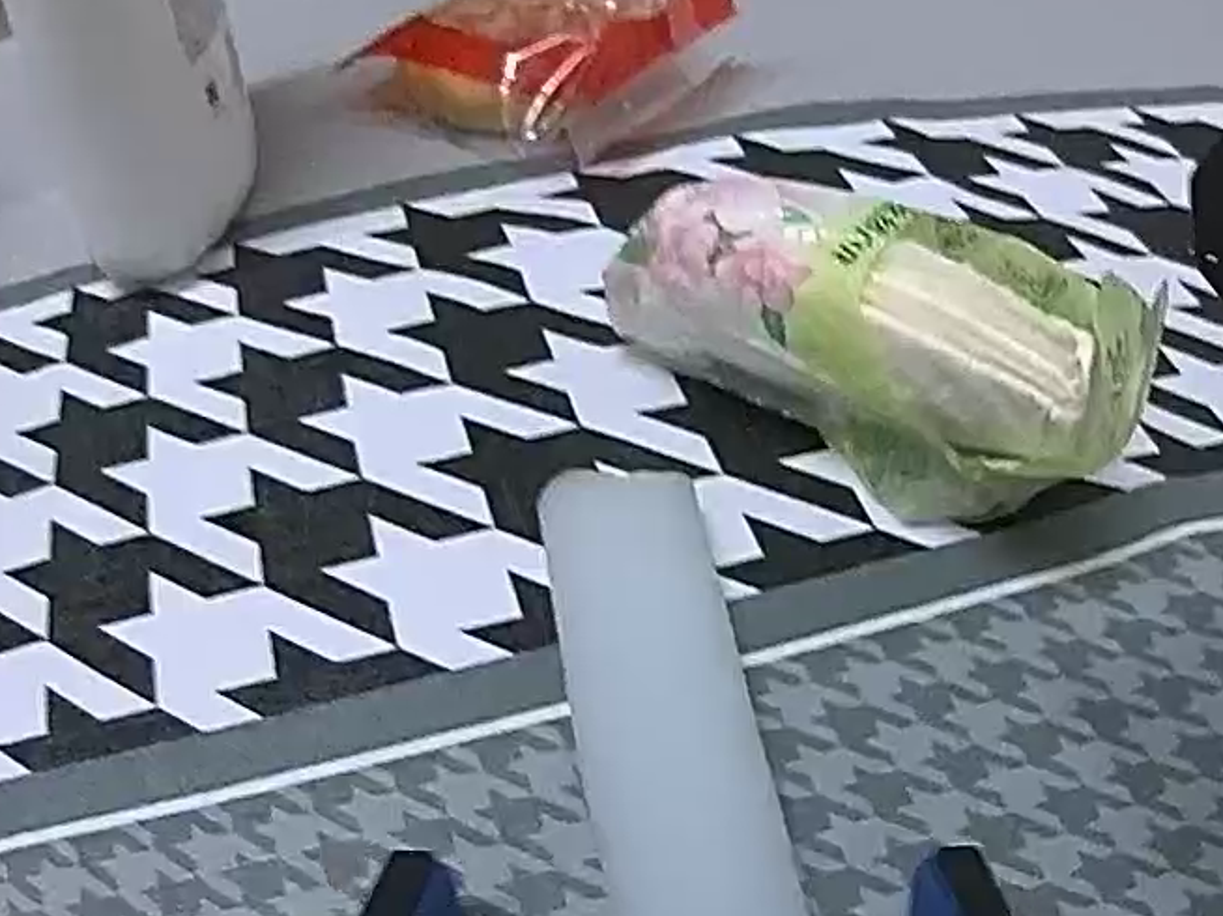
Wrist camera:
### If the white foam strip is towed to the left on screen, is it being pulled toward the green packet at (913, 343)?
no

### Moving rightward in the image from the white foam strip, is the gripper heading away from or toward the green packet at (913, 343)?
toward

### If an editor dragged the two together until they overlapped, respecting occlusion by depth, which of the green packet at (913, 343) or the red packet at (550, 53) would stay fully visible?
the green packet

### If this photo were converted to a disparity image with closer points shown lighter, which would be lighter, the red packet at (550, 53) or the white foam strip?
the white foam strip

